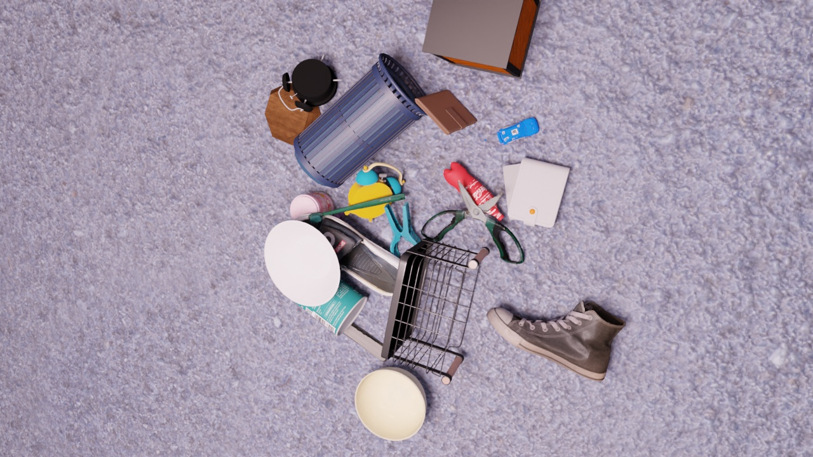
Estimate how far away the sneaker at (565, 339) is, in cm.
106.2
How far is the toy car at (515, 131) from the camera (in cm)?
104.7
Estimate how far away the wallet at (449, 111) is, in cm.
105.1
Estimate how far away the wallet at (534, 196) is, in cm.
106.5
